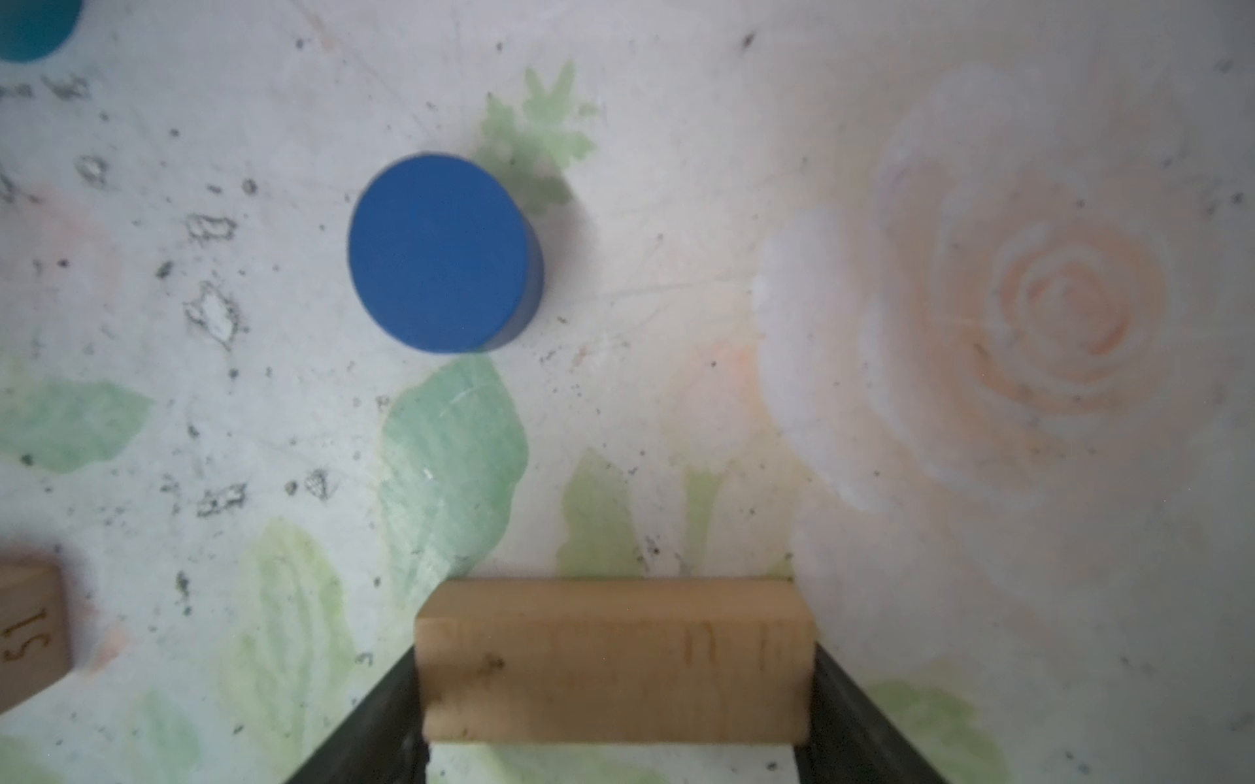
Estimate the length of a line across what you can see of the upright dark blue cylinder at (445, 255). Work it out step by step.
Physical size ~ 3.0 cm
Endpoints: (367, 310), (517, 206)
Size in the image = sqrt((517 - 367)**2 + (310 - 206)**2) = 183 px
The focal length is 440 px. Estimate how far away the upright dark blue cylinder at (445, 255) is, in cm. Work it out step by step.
Distance from the camera = focal length * physical size / size in the image = 440 * 3.0 / 183 = 7.2 cm
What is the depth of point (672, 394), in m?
0.090
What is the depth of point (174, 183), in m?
0.086
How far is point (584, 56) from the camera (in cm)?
8.2
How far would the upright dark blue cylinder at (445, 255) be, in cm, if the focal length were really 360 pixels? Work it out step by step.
Distance from the camera = focal length * physical size / size in the image = 360 * 3.0 / 183 = 5.9 cm
